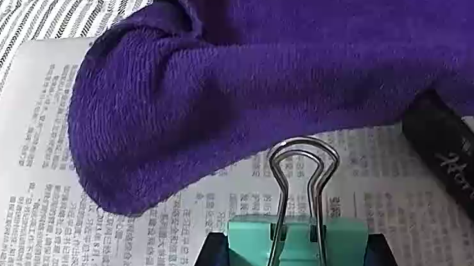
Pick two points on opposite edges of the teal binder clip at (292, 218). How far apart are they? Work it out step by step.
Real size: about 3.5 cm
Edge pixels: (232, 218), (352, 218)
Size in pixels = 352 - 232 = 120 px
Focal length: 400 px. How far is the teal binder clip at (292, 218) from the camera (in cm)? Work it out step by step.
Distance = focal length * real size / size in pixels = 400 * 3.5 / 120 = 11.7 cm
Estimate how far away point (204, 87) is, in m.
0.119
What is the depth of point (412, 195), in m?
0.143
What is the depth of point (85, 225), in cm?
12.5
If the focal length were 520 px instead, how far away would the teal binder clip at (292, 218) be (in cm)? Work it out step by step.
Distance = focal length * real size / size in pixels = 520 * 3.5 / 120 = 15.2 cm
